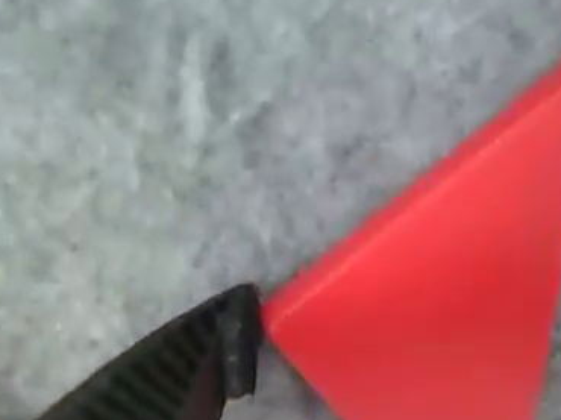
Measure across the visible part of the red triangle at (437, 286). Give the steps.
Actual size ~ 4.0 cm
Edge pixels: (317, 261), (554, 311)
Apparent size = sqrt((554 - 317)**2 + (311 - 261)**2) = 242 px
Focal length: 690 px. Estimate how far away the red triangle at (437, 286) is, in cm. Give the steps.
Depth = focal length * actual size / apparent size = 690 * 4.0 / 242 = 11.4 cm
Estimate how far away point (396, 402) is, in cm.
11.6
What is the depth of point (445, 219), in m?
0.107
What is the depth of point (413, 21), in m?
0.108
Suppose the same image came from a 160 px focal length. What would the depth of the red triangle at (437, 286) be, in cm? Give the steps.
Depth = focal length * actual size / apparent size = 160 * 4.0 / 242 = 2.6 cm
